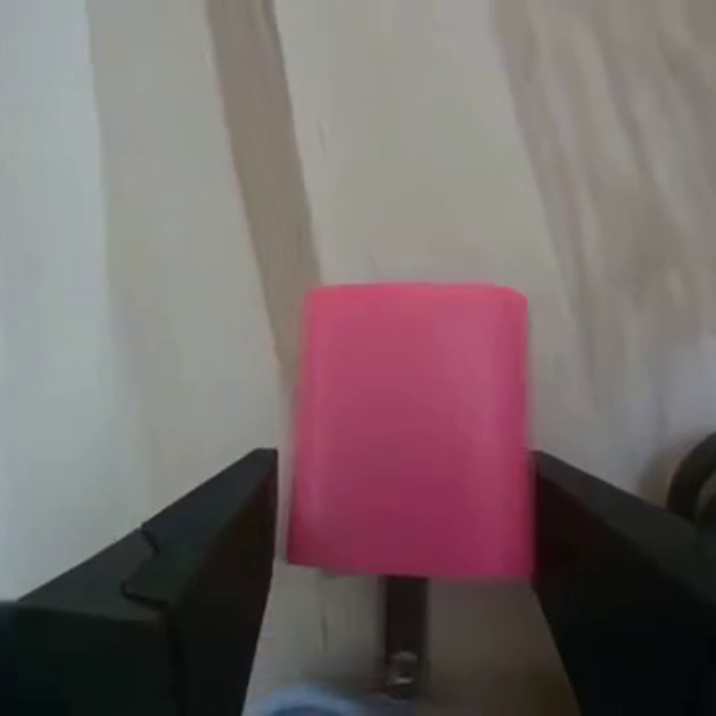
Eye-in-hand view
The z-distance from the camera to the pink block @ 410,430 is 9 cm.
